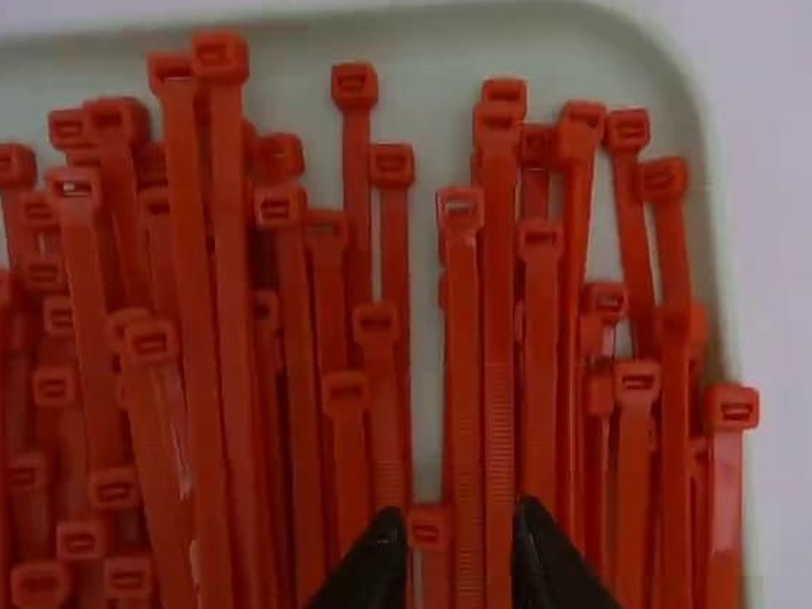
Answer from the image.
Compared with the jaws, the pale green tray located at (622, 28) is off to the right.
Looking down the gripper's axis, the fingertips are behind the pale green tray located at (622, 28) by 0.06m.
Relative to where the jaws point in the wrist view, the pale green tray located at (622, 28) is 0.08m up.
